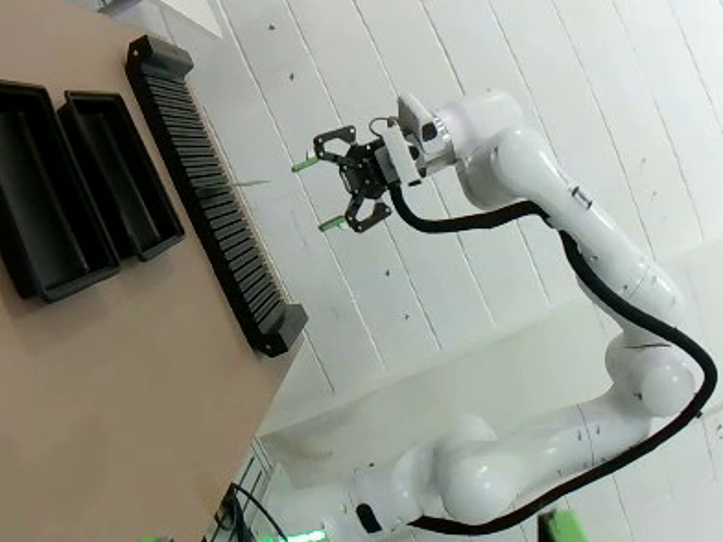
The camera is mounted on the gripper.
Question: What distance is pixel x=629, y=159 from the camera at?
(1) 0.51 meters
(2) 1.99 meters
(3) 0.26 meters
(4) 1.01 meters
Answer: 2

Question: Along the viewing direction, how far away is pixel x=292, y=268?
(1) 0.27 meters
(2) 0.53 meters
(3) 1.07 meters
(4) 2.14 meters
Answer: 4

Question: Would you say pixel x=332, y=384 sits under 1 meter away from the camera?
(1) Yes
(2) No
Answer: 2

